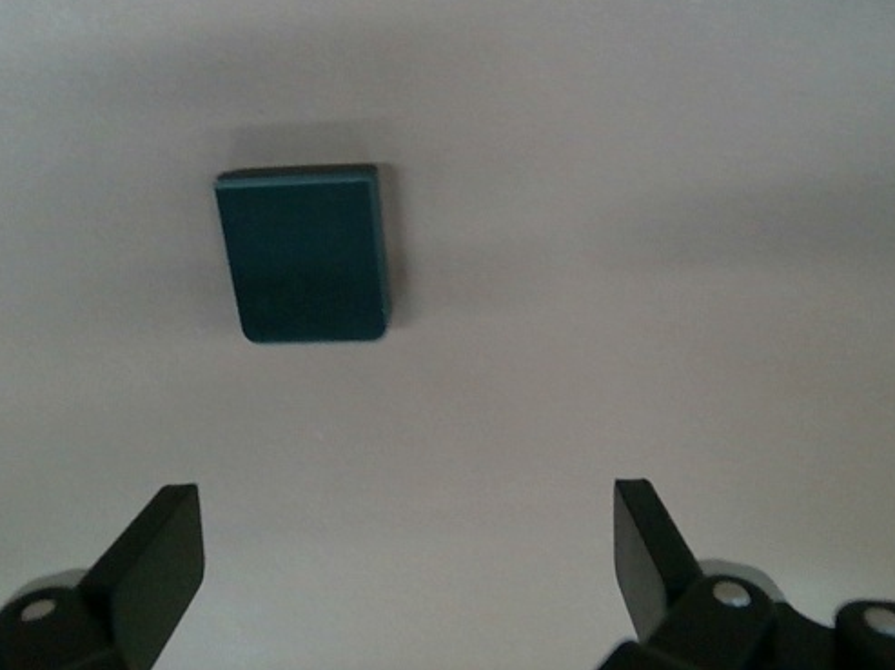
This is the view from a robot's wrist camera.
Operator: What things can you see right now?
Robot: I can see a small block-like object on a plain surface, and the two fingers of my gripper.
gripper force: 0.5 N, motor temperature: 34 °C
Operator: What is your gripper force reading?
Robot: 0.5 N
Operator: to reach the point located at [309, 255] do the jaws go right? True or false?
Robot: false
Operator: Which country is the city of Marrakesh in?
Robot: Morocco
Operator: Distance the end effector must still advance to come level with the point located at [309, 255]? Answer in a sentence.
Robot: The along-axis distance from the fingertips to the point located at [309, 255] works out to 15.7 centimetres.
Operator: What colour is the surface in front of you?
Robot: Light grey.
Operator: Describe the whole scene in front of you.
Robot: A dark teal, block-like object with rounded corners sits on a plain, pale surface, casting soft shadows. My two black gripper fingers show at the bottom left and bottom right, open and with nothing between them. The rest of the surface is empty.
